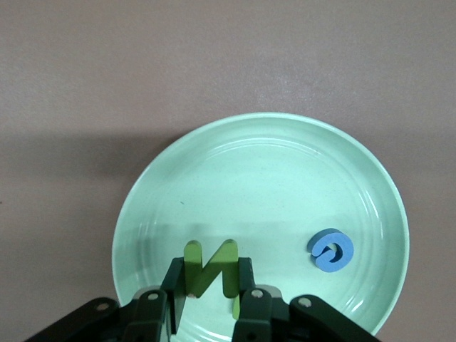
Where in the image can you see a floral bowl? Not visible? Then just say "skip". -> skip
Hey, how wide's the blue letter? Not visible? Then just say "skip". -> around 2.9 cm
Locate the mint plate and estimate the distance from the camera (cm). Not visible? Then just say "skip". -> (260, 172), 19.1 cm
